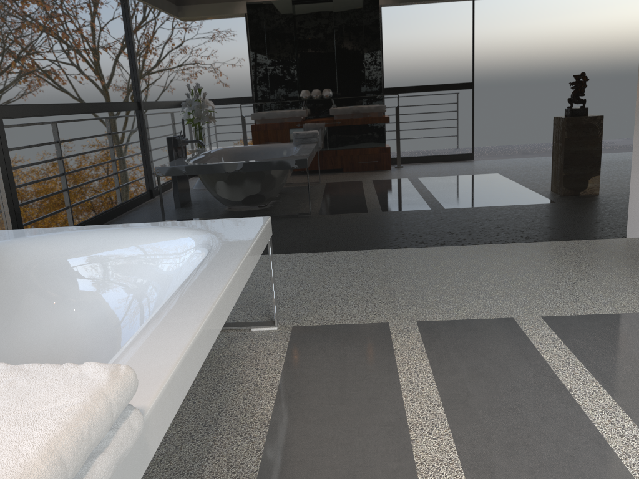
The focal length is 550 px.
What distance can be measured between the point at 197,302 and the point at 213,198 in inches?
89.5

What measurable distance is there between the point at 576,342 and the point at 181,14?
9.22 feet

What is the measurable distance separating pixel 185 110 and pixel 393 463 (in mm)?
2635

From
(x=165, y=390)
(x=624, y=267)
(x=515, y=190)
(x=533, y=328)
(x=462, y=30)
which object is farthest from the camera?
(x=515, y=190)

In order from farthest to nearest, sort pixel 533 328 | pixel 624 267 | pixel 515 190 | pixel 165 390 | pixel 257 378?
1. pixel 515 190
2. pixel 624 267
3. pixel 533 328
4. pixel 257 378
5. pixel 165 390

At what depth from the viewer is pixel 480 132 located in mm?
3440

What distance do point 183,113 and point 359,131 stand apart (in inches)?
44.0

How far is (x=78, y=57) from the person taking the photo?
136 inches

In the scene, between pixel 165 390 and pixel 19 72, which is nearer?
pixel 165 390

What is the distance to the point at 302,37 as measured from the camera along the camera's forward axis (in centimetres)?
335

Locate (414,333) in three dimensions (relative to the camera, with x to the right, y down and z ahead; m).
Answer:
(0.40, 0.42, 2.34)

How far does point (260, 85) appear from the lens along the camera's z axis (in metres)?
3.43

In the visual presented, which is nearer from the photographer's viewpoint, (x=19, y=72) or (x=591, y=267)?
(x=591, y=267)

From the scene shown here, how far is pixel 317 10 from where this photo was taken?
10.9 ft

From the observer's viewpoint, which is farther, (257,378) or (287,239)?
(287,239)

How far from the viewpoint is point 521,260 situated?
10.6 ft

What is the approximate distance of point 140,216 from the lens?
12.0 feet

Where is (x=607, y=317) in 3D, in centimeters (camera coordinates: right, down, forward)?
(124, 36, 239)

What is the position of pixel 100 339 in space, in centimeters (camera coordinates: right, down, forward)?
(-88, 42, 222)

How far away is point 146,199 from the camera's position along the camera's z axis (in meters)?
3.64

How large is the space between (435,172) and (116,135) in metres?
2.06

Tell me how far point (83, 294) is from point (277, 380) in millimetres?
915

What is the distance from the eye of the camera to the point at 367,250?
365cm
